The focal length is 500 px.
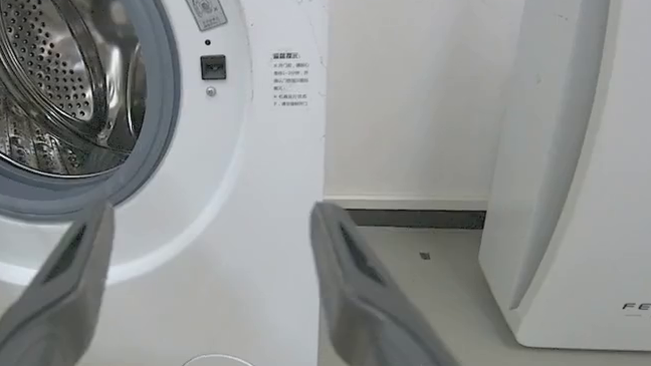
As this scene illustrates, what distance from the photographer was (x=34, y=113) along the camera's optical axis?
2.523 ft

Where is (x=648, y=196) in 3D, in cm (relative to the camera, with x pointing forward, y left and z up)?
(66.4, -36.3, -1.5)

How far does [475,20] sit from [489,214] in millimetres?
322

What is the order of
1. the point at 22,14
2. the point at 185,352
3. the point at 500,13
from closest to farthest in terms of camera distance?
the point at 185,352 < the point at 22,14 < the point at 500,13

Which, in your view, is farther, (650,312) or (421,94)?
(421,94)

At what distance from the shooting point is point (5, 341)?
6.6 centimetres

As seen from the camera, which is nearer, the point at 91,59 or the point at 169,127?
the point at 169,127

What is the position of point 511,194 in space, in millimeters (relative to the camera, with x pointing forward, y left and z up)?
(813, -266, -16)

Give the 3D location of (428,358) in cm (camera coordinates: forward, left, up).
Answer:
(7.7, -1.4, -2.6)

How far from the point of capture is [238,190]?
18.40 inches

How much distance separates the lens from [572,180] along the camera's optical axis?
27.68 inches

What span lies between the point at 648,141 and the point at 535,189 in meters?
0.139

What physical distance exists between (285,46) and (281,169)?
11.2cm

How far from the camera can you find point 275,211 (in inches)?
18.86

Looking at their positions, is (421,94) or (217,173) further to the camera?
(421,94)

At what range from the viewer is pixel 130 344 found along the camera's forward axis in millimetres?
557

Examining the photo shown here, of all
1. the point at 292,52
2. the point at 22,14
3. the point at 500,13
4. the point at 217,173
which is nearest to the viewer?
the point at 292,52

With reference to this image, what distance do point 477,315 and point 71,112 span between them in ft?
2.526

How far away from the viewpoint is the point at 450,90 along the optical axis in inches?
37.56

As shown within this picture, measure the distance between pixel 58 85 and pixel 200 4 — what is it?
20.52 inches

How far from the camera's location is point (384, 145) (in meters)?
1.002

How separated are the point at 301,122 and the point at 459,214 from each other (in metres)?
0.700

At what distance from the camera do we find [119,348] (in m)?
0.560
